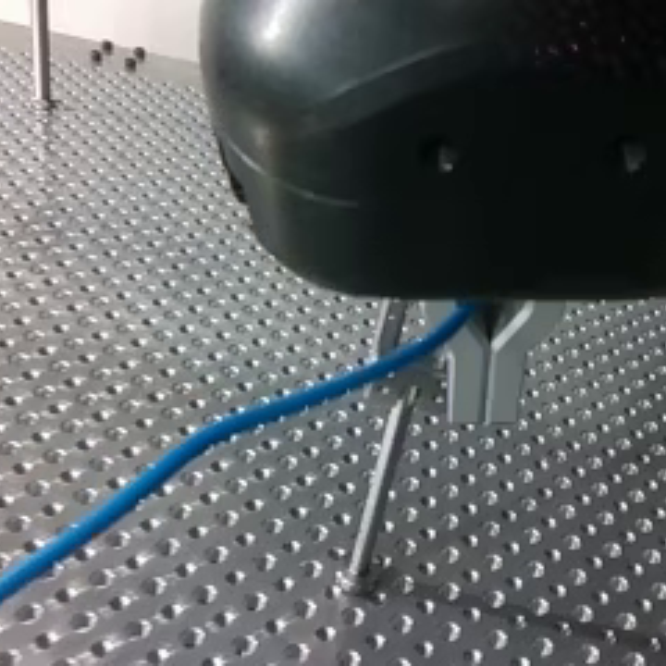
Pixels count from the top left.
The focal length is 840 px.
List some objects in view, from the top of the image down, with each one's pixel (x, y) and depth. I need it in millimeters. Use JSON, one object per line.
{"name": "metal rod", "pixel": [43, 70], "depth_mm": 635}
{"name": "metal rod", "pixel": [400, 414], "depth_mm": 300}

